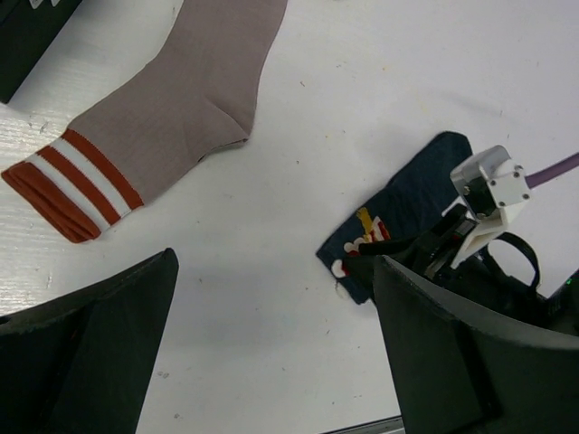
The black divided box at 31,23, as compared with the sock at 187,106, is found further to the left in the image.
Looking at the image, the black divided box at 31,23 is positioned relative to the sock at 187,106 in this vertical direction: up.
